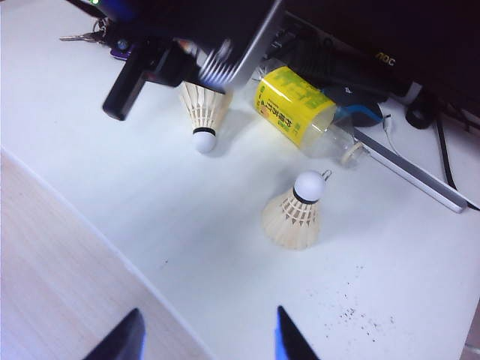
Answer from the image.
left or right from the fingertips to the bottle at pixel (317, 125): right
the yellow label at pixel (287, 100) approach-axis distance ahead of gripper: 32.5 cm
forward distance from the gripper tips along the gripper's axis to the shuttlecock at pixel (290, 221): 19.7 cm
side offset from the fingertips to the yellow label at pixel (287, 100): right: 5.3 cm
the bottle at pixel (317, 125) approach-axis distance ahead of gripper: 30.8 cm
